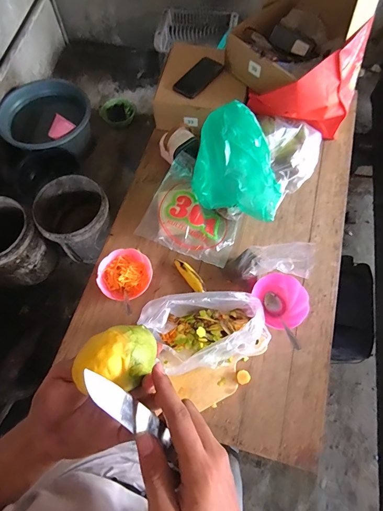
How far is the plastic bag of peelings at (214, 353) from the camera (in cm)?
64.8
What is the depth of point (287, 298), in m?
0.694
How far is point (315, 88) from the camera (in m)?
0.758
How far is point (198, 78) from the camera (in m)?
0.894
